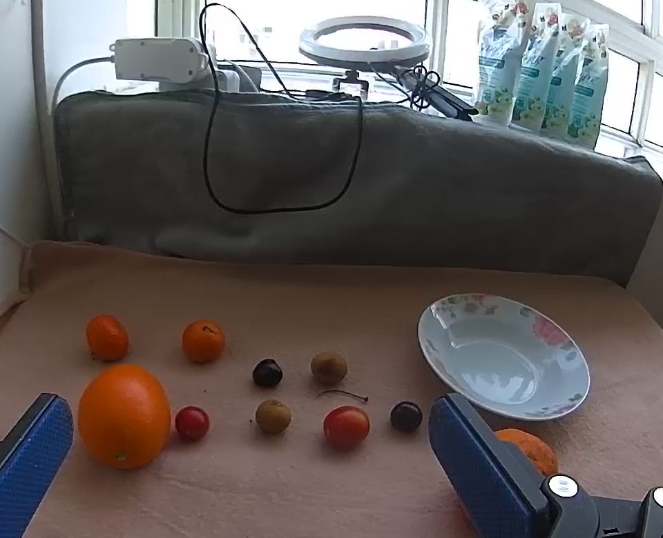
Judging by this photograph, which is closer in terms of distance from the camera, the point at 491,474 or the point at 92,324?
the point at 491,474

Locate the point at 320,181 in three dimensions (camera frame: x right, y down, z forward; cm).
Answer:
(-1.1, -9.1, 44.0)

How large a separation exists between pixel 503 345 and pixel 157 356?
0.337 meters

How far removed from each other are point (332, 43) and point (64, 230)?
55.5 centimetres

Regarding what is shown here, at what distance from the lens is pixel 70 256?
1.333ft

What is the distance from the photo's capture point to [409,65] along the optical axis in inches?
25.37

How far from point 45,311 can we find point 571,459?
1.682 ft

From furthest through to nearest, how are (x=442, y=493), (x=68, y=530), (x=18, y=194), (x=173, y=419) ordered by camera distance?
1. (x=18, y=194)
2. (x=173, y=419)
3. (x=442, y=493)
4. (x=68, y=530)

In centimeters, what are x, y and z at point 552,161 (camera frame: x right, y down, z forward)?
(27.8, -12.9, 46.3)

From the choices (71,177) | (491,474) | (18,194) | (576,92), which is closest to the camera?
(491,474)

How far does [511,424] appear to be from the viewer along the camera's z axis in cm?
32.5

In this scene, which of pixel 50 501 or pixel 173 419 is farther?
pixel 173 419

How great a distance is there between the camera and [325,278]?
1.575 feet

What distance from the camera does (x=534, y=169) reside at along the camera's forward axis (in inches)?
18.27

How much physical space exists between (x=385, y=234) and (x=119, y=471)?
0.348m

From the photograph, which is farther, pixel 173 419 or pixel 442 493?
pixel 173 419

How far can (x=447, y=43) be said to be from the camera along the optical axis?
43.26 inches

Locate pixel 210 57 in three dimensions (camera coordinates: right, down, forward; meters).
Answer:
(-0.117, -0.221, 0.388)

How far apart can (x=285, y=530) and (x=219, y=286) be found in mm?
280

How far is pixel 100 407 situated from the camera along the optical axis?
0.223m

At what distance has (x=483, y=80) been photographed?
0.615 metres

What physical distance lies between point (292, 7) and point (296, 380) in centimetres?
108.2

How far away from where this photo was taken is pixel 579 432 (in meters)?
0.313
